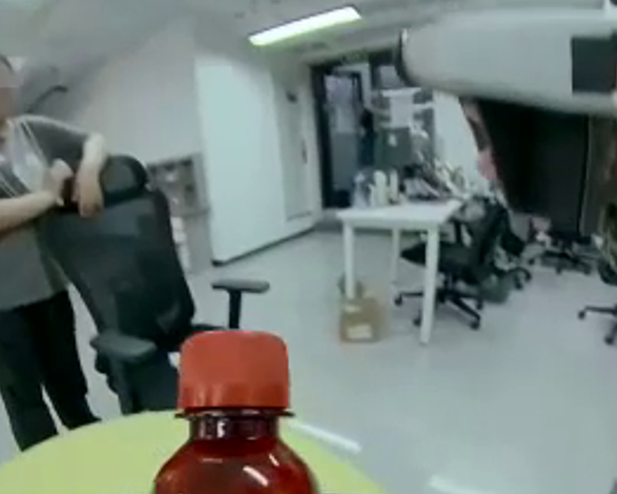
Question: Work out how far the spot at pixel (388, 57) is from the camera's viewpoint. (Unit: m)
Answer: ~4.971 metres

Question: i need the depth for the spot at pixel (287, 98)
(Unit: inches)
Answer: ~197.5 inches

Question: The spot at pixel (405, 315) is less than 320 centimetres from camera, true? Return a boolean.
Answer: true

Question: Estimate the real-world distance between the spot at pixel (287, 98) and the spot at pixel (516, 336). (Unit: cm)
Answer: ~419.3 centimetres

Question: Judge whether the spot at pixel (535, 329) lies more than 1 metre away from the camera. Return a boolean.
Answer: true

